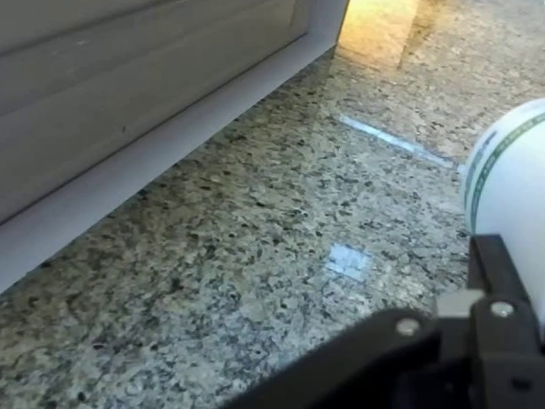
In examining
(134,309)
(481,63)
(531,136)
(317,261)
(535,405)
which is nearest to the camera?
(535,405)

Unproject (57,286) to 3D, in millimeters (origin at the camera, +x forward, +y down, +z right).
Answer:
(499, 57, -147)

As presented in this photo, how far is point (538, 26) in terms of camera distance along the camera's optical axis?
55.29 inches

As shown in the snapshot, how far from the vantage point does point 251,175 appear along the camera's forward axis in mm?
669

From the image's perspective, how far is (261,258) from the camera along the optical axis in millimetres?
566

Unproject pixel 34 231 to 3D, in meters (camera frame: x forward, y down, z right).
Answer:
(0.541, 0.020, -0.176)

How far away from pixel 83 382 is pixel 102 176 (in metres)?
0.226

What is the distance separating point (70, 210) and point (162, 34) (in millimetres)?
179

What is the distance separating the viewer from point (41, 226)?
0.546 meters

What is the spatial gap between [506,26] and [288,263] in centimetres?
100.2

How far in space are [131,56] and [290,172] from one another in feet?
0.615

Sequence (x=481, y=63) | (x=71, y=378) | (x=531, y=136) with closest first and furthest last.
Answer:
(x=531, y=136), (x=71, y=378), (x=481, y=63)

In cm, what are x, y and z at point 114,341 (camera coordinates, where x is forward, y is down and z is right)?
(46.6, 9.1, -10.2)

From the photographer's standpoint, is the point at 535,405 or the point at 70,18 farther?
the point at 70,18

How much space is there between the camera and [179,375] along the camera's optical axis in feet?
1.483

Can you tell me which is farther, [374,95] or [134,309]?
[374,95]

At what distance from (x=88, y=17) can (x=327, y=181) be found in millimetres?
277

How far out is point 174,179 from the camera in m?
0.636

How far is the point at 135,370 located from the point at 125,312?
5.2 centimetres

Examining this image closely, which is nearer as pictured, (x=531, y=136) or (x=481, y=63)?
(x=531, y=136)

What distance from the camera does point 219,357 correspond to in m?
0.471

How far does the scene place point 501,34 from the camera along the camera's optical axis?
128.2cm

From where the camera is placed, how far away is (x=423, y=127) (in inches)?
33.38
